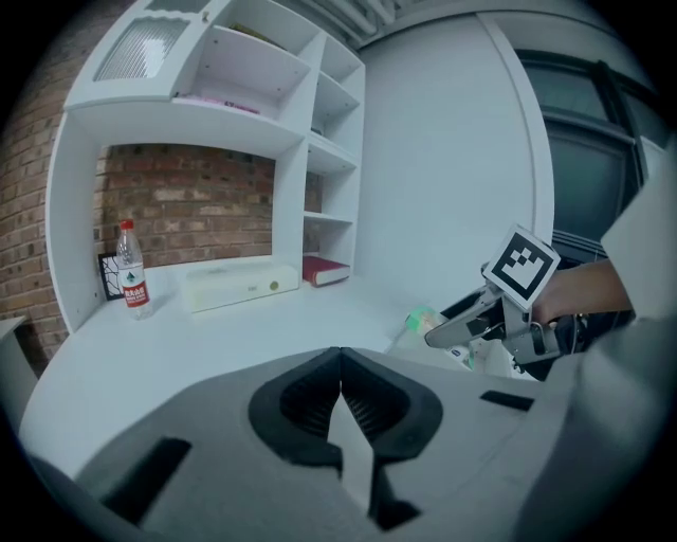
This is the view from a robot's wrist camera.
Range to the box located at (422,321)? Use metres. Approximately 0.214 m
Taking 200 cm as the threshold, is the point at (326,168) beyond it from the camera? No
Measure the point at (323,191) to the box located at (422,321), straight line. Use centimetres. Approximately 78.3 cm
